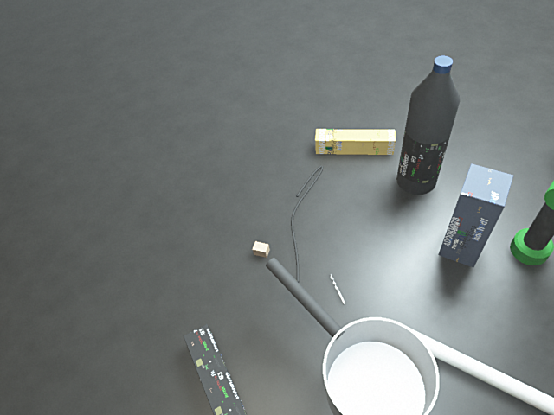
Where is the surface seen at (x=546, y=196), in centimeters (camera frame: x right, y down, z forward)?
(44.1, -1.8, 72.2)

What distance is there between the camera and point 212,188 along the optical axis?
1.049 meters

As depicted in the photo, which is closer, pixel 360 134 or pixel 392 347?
pixel 392 347

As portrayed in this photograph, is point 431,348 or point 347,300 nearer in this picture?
point 431,348

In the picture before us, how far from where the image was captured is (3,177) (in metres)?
1.144

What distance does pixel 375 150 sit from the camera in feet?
3.450

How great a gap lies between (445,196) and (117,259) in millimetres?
726

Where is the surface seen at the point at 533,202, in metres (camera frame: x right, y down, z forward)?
(0.544, -0.010, 0.936)

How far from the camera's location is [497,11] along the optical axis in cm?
138.6

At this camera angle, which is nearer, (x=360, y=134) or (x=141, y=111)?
(x=360, y=134)

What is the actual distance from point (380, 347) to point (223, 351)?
0.281 meters

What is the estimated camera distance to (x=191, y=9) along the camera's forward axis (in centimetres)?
158.3

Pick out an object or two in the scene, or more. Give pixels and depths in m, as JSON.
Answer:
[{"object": "pot", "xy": [370, 361], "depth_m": 0.763}]

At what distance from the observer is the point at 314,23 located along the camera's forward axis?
144.7 centimetres

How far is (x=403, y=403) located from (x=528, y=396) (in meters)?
0.190

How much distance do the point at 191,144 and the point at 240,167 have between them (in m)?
0.161

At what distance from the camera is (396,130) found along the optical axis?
1.109 metres

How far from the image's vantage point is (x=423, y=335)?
76.3 cm
